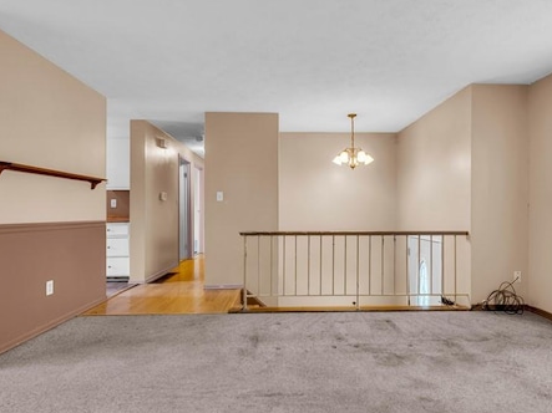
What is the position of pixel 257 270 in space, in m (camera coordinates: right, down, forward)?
(-0.27, 0.97, 5.49)

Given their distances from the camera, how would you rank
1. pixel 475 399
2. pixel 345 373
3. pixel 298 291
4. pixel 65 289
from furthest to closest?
pixel 298 291, pixel 65 289, pixel 345 373, pixel 475 399

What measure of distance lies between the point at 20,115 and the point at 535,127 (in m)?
5.25

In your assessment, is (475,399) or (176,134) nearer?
(475,399)

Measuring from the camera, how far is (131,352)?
10.1 ft

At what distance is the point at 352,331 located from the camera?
3472mm

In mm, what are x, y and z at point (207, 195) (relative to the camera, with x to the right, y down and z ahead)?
(-989, -156, 5389)

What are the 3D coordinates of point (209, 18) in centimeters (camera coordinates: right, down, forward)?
(-49, -144, 280)

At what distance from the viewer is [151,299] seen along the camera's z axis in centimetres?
487

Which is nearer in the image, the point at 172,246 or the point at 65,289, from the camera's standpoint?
the point at 65,289

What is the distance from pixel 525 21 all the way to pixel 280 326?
3396 millimetres

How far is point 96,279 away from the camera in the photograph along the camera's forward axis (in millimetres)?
4549

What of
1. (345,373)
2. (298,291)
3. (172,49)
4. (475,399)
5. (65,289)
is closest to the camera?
(475,399)

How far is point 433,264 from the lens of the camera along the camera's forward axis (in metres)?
5.47

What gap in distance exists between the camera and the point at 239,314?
415 cm

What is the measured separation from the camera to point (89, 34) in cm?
311

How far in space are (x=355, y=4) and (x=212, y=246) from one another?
3.78 metres

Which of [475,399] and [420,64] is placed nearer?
[475,399]

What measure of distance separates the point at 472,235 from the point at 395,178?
10.0 feet

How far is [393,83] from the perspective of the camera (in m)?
4.18

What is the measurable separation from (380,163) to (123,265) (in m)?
5.02

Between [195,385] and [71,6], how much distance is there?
2792 mm

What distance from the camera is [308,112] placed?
5.54 m
